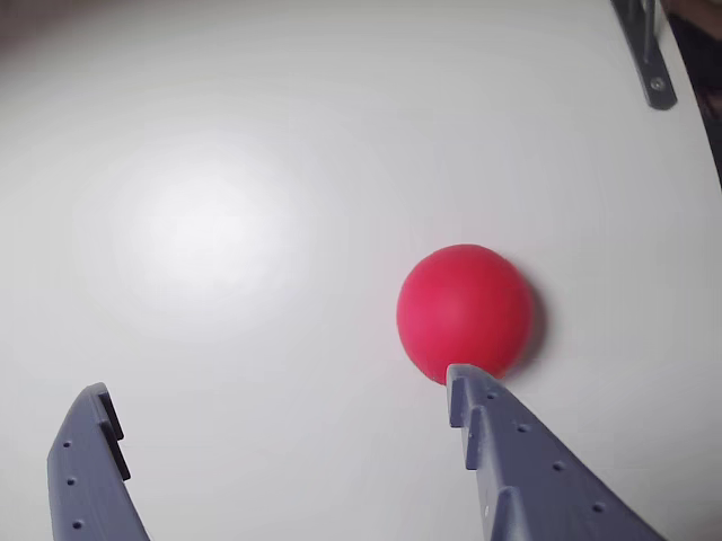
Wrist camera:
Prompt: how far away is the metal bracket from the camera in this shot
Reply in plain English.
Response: I'd estimate 0.304 meters.

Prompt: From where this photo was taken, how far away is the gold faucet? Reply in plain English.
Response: No gold faucet in view, so I can't say.

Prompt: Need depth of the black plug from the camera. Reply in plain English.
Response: I can't tell, because I don't see any black plug.

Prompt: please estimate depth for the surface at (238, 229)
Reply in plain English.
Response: The surface at (238, 229) sits about 0.302 meters away.

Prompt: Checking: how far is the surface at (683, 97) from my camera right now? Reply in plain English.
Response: It's 0.312 meters away.

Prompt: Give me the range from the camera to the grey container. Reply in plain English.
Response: I can't see the grey container here.

